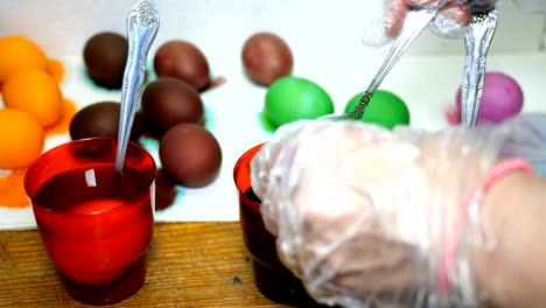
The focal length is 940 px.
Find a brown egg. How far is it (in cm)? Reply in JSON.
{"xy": [102, 121], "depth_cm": 70.5}
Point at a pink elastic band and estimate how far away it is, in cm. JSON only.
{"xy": [474, 198], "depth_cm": 46.3}
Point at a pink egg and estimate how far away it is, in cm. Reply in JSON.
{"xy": [497, 98], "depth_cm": 75.8}
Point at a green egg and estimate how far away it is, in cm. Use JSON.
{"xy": [295, 100], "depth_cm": 74.0}
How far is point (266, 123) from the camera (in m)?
0.781
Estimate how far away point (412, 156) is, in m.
0.482
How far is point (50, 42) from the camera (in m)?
0.846
